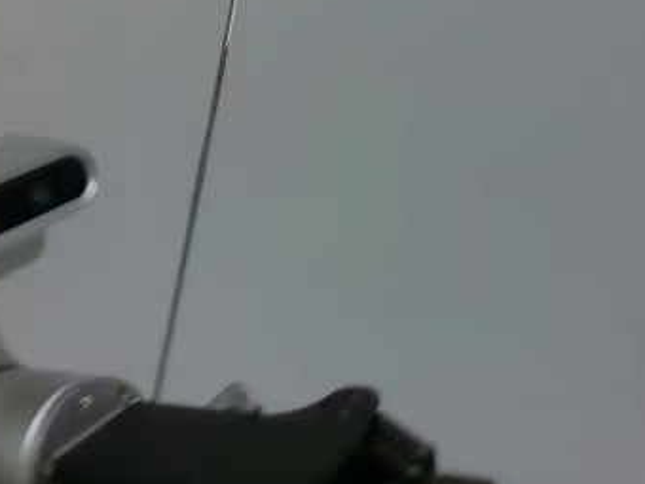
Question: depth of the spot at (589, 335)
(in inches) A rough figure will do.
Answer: From the lens, the spot at (589, 335) is about 32 in away.

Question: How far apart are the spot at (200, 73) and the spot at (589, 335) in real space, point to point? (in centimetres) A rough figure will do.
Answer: The spot at (589, 335) lies at a distance from the spot at (200, 73) of about 33 cm.

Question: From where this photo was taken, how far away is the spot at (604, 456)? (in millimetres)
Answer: The estimated depth of the spot at (604, 456) from the camera is 834 mm.

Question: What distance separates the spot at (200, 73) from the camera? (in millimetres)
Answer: The spot at (200, 73) lies at roughly 746 mm from the camera.

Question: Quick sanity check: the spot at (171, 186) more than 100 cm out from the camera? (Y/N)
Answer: N.

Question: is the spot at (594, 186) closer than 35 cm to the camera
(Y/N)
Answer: N.

